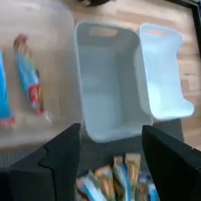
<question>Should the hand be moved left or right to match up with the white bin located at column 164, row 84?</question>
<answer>With the gripper as reference, the white bin located at column 164, row 84 sits to the right.</answer>
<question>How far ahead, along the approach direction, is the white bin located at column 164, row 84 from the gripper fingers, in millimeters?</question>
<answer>The white bin located at column 164, row 84 lies ahead of the gripper tips, along the gripper axis, by 350 mm.</answer>
